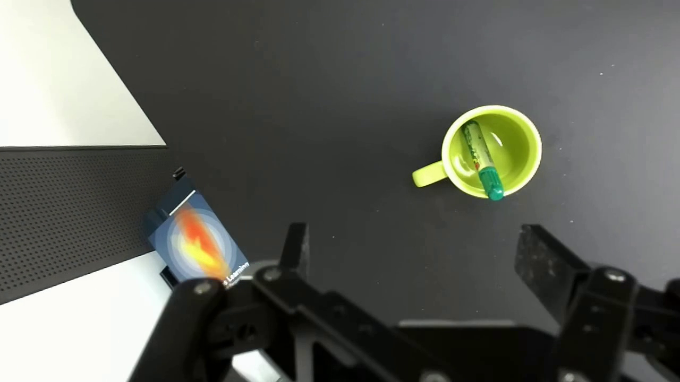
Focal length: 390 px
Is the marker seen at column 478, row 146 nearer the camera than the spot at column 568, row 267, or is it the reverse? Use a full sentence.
Between the spot at column 568, row 267 and the marker seen at column 478, row 146, the nearer to the camera turns out to be the spot at column 568, row 267.
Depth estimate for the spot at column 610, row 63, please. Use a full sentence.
The z-distance from the camera to the spot at column 610, row 63 is 40.8 cm.
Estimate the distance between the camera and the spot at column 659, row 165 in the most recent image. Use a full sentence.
The camera sees the spot at column 659, row 165 in the most recent image at a depth of 40.7 cm.
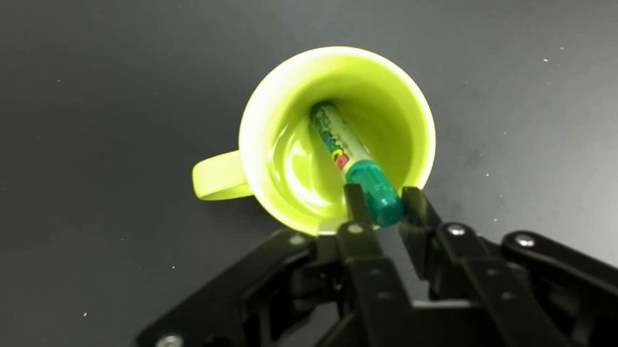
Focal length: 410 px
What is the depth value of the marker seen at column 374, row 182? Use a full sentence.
The camera is separated from the marker seen at column 374, row 182 by 17.2 cm.
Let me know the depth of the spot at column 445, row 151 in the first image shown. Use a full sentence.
The spot at column 445, row 151 in the first image shown is at a depth of 37.2 cm.
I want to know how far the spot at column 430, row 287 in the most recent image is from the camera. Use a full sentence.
Looking through the camera, the spot at column 430, row 287 in the most recent image is about 13.6 cm away.
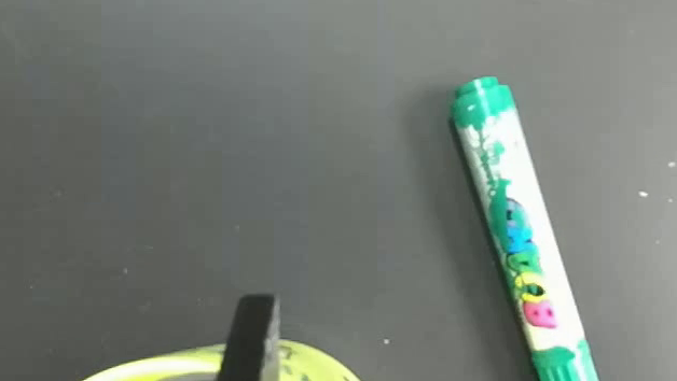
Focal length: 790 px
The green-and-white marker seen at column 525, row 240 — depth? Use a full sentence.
From where the picture was taken, the green-and-white marker seen at column 525, row 240 is about 24.2 cm away.
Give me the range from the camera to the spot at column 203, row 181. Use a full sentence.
The spot at column 203, row 181 is at a depth of 27.3 cm.
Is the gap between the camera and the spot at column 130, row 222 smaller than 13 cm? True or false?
False.
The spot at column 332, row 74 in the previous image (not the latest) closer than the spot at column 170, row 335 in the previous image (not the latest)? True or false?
False.
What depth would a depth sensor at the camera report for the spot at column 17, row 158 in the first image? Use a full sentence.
In camera coordinates, the spot at column 17, row 158 in the first image has a depth of 81.1 cm.
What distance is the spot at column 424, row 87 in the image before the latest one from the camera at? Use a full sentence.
The range from the camera to the spot at column 424, row 87 in the image before the latest one is 27.2 cm.
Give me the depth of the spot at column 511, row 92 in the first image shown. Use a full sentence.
In camera coordinates, the spot at column 511, row 92 in the first image shown has a depth of 43.7 cm.
